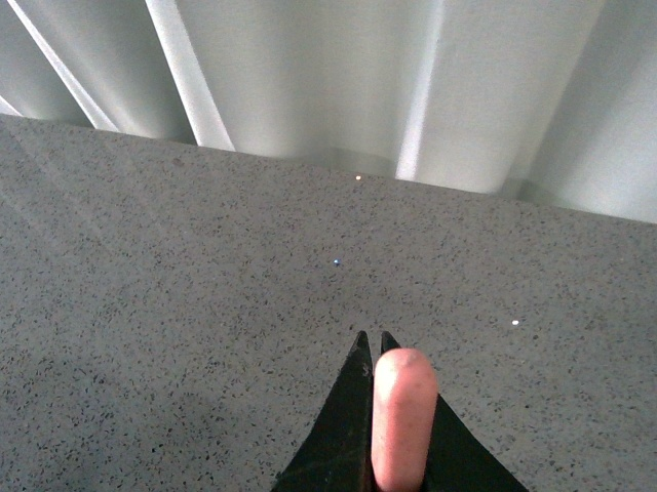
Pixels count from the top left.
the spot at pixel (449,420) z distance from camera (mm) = 70
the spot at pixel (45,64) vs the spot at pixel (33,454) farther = spot at pixel (45,64)
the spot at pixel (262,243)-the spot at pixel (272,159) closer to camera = spot at pixel (262,243)
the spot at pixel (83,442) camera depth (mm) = 253
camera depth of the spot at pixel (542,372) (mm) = 260
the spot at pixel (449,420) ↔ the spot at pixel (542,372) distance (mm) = 228
